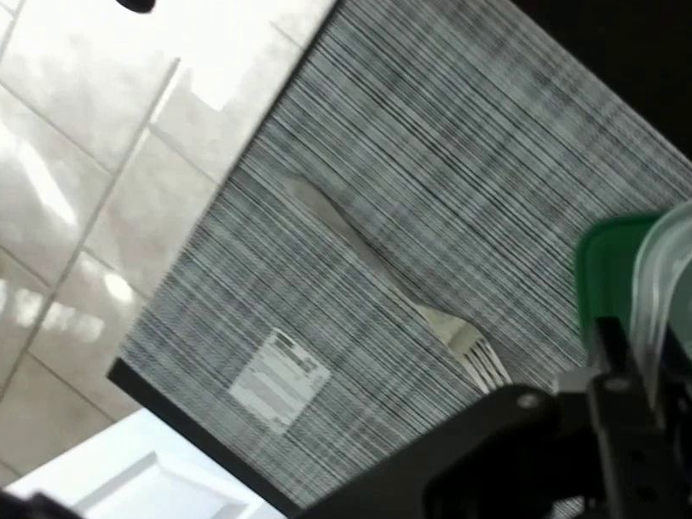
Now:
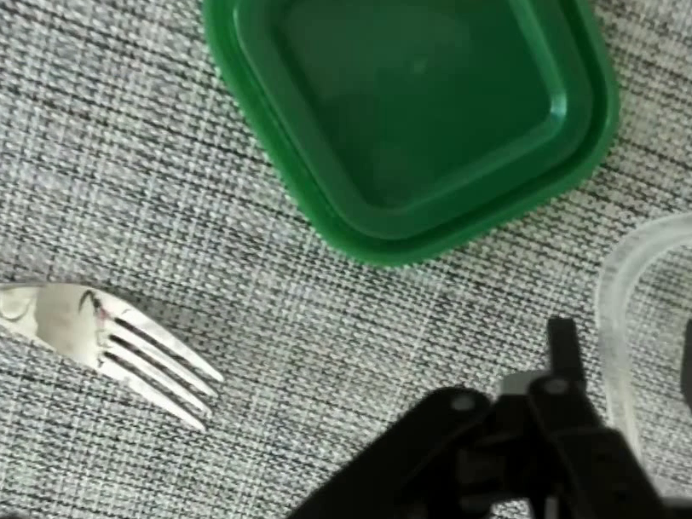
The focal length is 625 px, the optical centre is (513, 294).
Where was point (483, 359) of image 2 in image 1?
hidden
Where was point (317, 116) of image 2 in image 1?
[604, 295]
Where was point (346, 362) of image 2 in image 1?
hidden
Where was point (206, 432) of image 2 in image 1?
hidden
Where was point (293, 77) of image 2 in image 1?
[601, 276]
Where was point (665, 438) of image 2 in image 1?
out of view
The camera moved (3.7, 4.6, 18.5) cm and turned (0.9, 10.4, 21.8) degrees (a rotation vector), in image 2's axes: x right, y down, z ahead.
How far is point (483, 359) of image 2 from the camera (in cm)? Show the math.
In image 1: hidden, so can't triangulate
Depth ≈ 19.1 cm
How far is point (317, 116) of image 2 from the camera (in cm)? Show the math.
In image 1: (604, 295)
Lens distortion: small
Corrected for the turn = (604, 295) rotated by (-0.9, -10.4, -21.8) degrees = (488, 292)
Parallax in y = 292 - 116 = 176 px
Pixels from centre = 292 - 294 = -2 px
Depth = (focal length * move down - pixels from centre * move ahead) / parallax = (625 * 4.6 - (-2) * 18.5) / 176 = (2875 - (-37)) / 176 = 2912 / 176 = 16.5 cm
